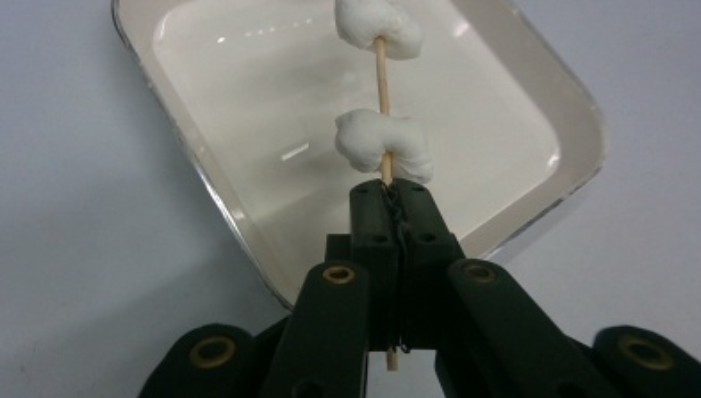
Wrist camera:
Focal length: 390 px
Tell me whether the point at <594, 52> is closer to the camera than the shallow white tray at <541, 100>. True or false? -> false
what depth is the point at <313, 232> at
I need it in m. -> approximately 0.132 metres
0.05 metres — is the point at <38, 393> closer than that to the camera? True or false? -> false
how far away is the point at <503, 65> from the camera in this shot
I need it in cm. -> approximately 17.8 centimetres
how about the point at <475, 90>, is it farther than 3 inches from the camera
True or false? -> true
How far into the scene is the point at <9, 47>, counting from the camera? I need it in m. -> approximately 0.135 metres
